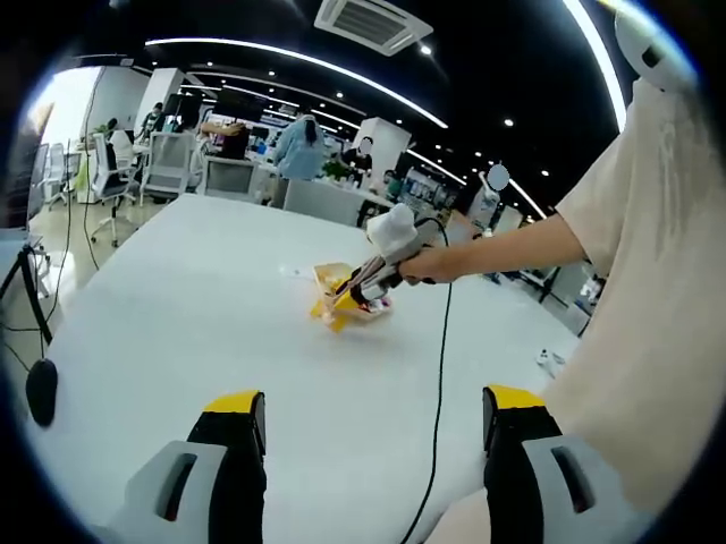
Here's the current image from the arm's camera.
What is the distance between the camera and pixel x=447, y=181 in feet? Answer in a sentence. In camera coordinates, pixel x=447, y=181 has a depth of 17.7 ft.
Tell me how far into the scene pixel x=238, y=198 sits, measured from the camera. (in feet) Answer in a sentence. The camera depth at pixel x=238, y=198 is 5.3 ft.
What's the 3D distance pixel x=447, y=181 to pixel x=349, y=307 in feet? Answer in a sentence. From pixel x=447, y=181 to pixel x=349, y=307 it is 19.4 ft.
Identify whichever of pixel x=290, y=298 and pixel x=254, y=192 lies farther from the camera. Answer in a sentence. Looking at pixel x=290, y=298 and pixel x=254, y=192, the one further back is pixel x=254, y=192.
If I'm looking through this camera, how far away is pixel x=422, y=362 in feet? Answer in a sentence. By my estimate, pixel x=422, y=362 is 1.5 ft from the camera.
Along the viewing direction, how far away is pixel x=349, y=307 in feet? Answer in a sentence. The range from the camera to pixel x=349, y=307 is 1.3 ft.
